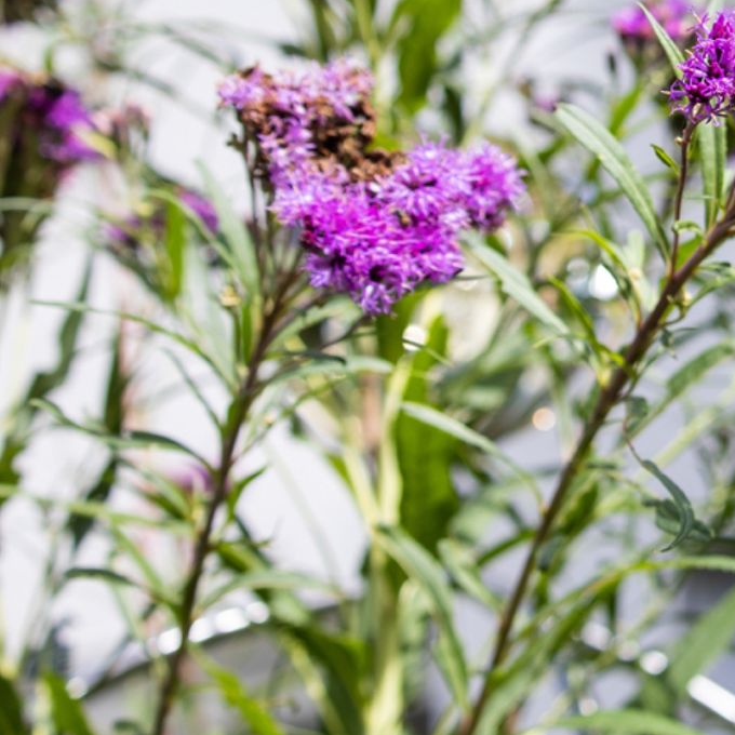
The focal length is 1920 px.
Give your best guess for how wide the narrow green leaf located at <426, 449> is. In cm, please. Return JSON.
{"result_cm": 1.7}
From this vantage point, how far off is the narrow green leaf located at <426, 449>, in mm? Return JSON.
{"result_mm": 573}
